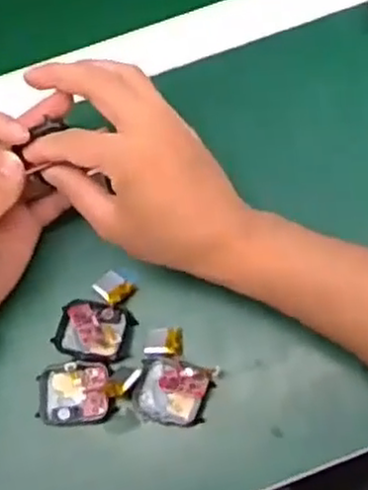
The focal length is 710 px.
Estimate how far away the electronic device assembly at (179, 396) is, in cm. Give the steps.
Edge pixels: (138, 382), (204, 402)
Actual span ≈ 4.4 cm
Span in pixels = √((204 − 138)² + (402 − 382)²) = 69 px
Distance from the camera = focal length × actual span ÷ span in pixels = 710 × 4.4 ÷ 69 = 45.3 cm
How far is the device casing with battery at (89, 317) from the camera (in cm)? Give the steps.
Edge pixels: (108, 270), (107, 363)
Actual span ≈ 6.1 cm
Span in pixels = √((108 − 107)² + (363 − 270)²) = 93 px
Distance from the camera = focal length × actual span ÷ span in pixels = 710 × 6.1 ÷ 93 = 46.6 cm
